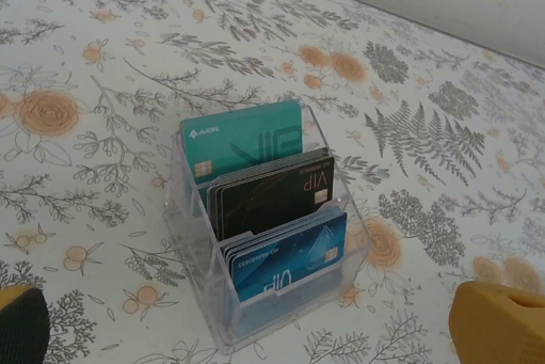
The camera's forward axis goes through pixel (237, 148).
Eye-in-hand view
Starting at the gripper's fingertips, how far do you go along each camera axis (x right, y down, z forward) to get to the teal credit card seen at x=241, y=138? Answer in cm as x, y, z.
Answer:
0.0, -4.1, 16.3
